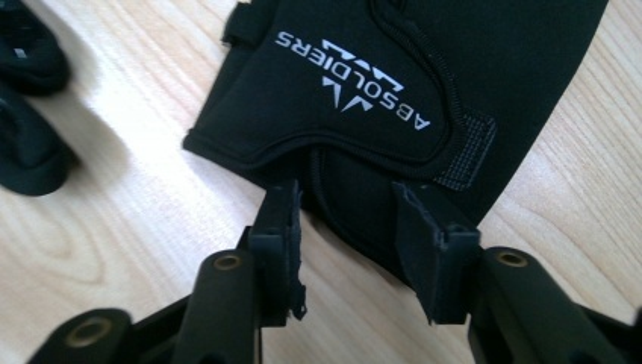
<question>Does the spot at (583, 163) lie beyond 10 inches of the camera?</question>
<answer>nope</answer>
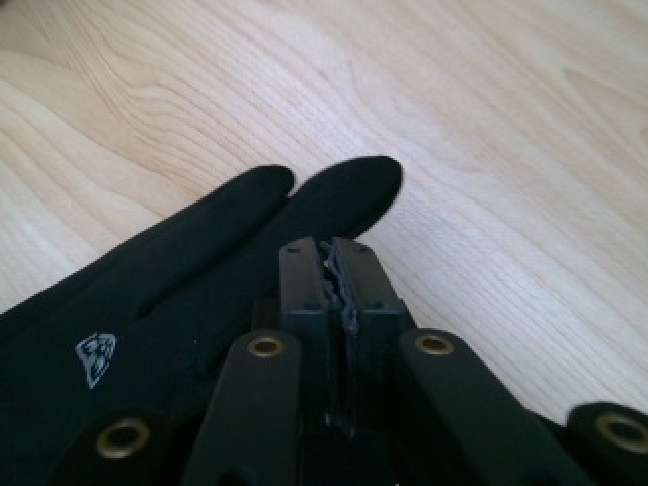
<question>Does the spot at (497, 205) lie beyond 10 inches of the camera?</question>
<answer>nope</answer>
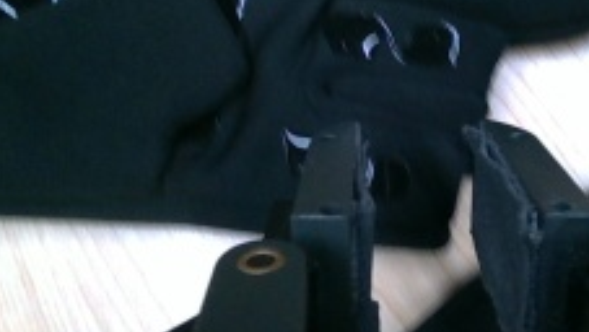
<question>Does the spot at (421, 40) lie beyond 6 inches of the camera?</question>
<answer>nope</answer>
